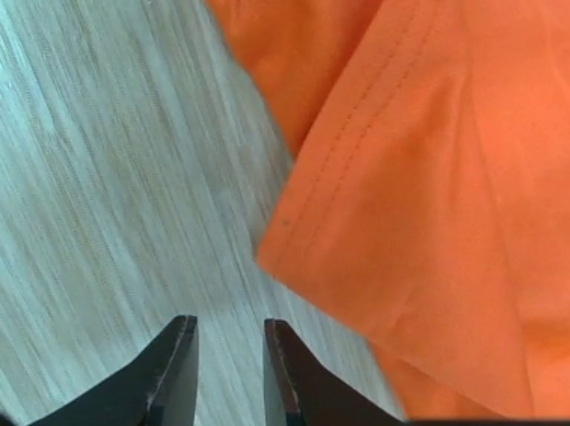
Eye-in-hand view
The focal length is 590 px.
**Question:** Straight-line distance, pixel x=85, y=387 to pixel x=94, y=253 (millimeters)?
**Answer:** 45 mm

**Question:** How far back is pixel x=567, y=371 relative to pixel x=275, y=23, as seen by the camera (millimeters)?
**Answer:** 91 mm

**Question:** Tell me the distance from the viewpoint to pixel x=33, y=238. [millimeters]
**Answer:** 165 mm

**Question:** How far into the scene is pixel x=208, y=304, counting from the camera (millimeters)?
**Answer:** 189 mm

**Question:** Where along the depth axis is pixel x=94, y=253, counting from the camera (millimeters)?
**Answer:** 172 mm

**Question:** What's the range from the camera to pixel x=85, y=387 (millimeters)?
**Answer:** 181 mm

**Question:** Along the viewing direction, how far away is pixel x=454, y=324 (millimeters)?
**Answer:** 165 mm

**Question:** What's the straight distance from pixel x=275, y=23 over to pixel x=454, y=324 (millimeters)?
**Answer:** 93 mm

